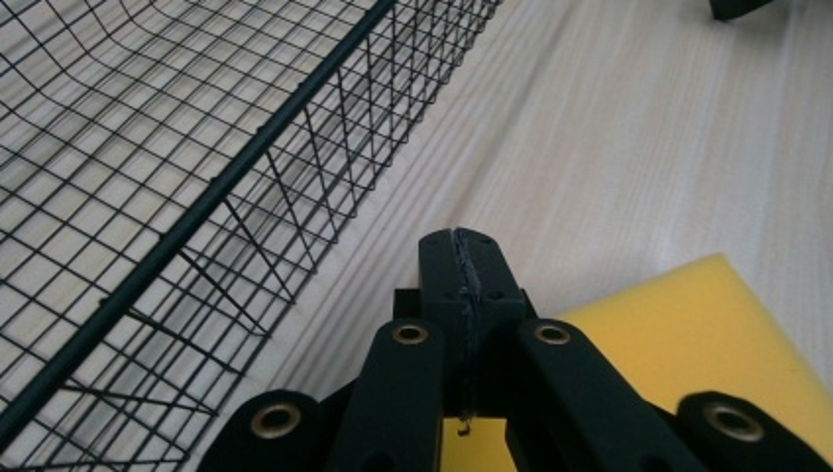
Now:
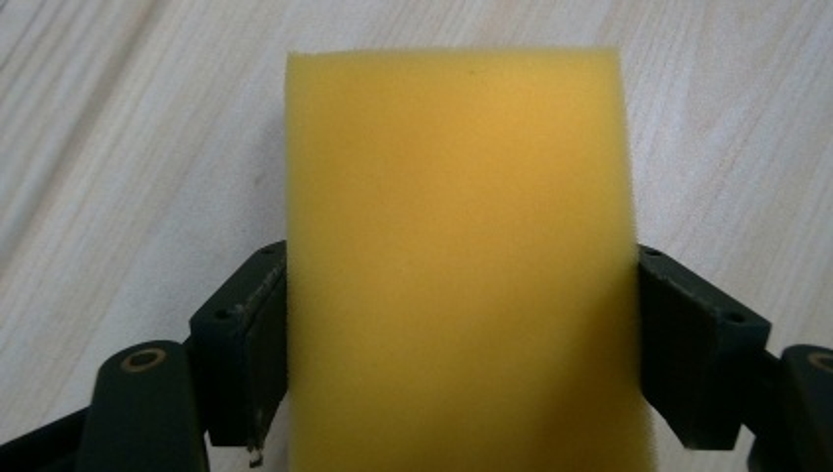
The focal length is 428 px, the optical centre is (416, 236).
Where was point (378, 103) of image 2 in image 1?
[655, 323]
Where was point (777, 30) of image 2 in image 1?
out of view
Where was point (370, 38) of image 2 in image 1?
[595, 265]
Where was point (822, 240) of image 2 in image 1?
out of view
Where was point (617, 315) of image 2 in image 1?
out of view
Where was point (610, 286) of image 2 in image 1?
out of view
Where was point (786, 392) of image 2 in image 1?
on the gripper
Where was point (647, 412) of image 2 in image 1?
out of view
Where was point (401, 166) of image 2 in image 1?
[683, 371]
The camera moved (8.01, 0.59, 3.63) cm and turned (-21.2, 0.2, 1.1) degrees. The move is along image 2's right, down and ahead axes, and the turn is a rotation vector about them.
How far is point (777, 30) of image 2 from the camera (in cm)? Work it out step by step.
Match in image 1: out of view, so can't triangulate
Depth by eye ≈ 12.6 cm
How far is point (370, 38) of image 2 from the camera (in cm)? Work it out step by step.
Match in image 1: (595, 265)
Lens distortion: small
With the camera's turn undone = (595, 265) rotated by (21.2, -0.2, -1.1) degrees = (601, 99)
Shift in x = 601 - 370 = 231 px
Pixels from centre = 601 - 416 = 185 px
Depth = (focal length * move right - pixels from centre * move ahead) / shift = (428 * 8.01 - 185 * 3.63) / 231 = (3428.28 - 671.55) / 231 = 2756.73 / 231 = 11.9 cm
